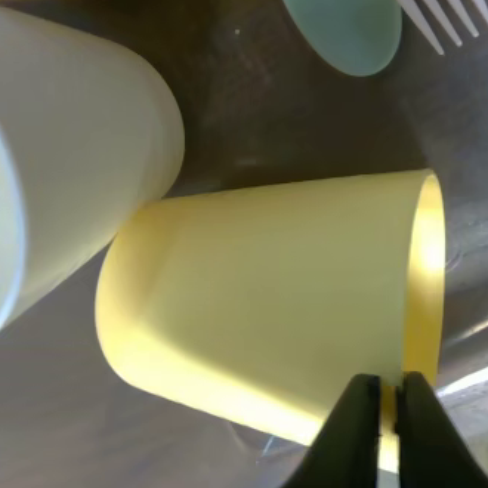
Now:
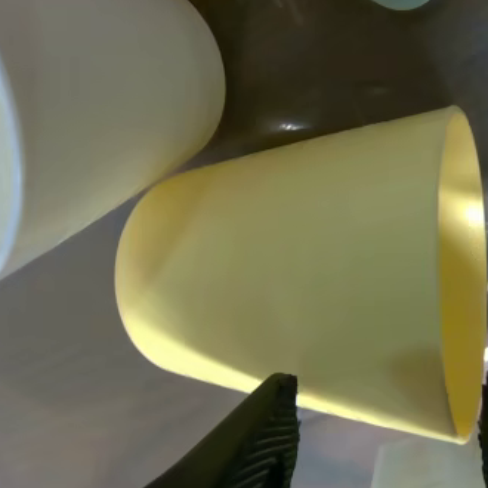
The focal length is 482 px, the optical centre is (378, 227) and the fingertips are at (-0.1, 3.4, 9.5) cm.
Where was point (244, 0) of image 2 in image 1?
[215, 62]
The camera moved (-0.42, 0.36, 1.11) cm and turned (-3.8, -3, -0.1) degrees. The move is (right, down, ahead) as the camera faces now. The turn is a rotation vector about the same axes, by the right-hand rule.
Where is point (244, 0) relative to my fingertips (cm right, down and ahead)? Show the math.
In image 1: (215, 62)
Lens distortion: small
Without the rotation = (215, 62) rotated by (3.8, 3, 0.1) degrees = (239, 28)
Parallax in y = 28 - 0 = 28 px
Pixels from centre = 28 - 227 = -199 px
Depth = (focal length × move down - pixels from centre × move ahead) / parallax = (482 × 0.36 - (-199) × 1.11) / 28 = (173.52 - (-220.89)) / 28 = 394.41 / 28 = 14.1 cm
Right of the camera = (x - centre x) × depth / focal length = (244 - 378) × 14.1 / 482 = -3.9 cm
Down from the camera = (y - centre y) × depth / focal length = (0 - 227) × 14.1 / 482 = -6.6 cm
From the fingertips = (right, down, depth) - fingertips = (-3.9, -6.6, 14.1) - (-0.1, 3.4, 9.5) = (-3.8, -10.0, 4.6) cm
Is that point where the fingertips would close? no
